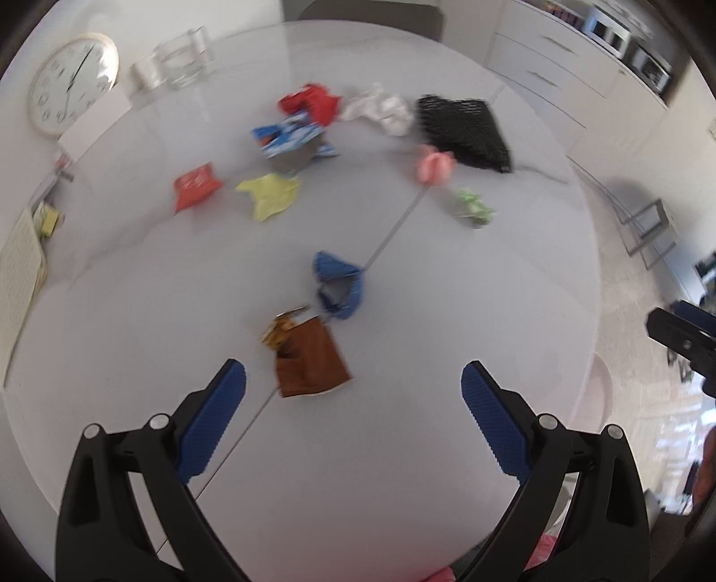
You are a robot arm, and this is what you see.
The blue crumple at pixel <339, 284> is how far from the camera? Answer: 8 in
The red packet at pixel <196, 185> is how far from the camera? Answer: 9 in
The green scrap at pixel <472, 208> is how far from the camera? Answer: 9 in
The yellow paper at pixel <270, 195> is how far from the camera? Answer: 9 in
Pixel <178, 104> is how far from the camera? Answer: 13 in
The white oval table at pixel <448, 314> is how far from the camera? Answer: 8 in
